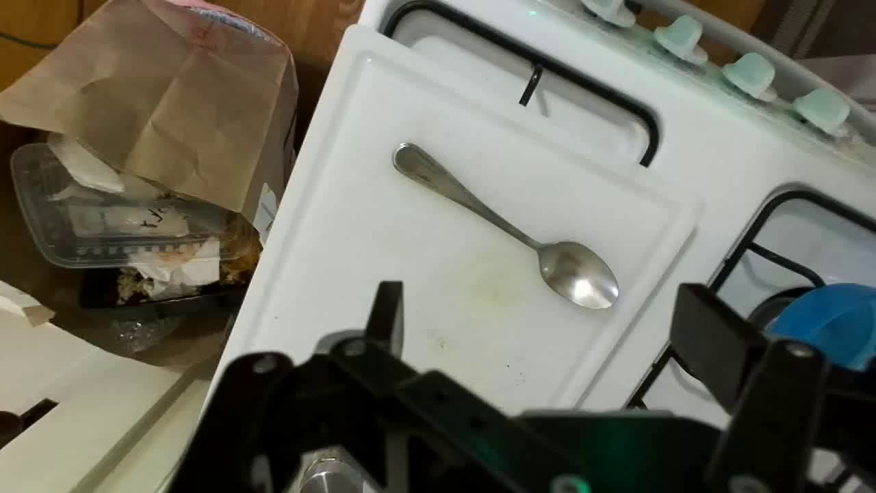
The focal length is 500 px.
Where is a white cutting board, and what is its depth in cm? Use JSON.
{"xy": [366, 230], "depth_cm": 38.0}
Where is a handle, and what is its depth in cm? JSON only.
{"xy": [415, 163], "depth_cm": 35.5}
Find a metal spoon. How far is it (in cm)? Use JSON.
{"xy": [576, 272], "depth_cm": 38.2}
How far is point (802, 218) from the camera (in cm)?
40.9
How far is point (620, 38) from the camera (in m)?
0.390
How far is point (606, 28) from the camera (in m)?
0.392
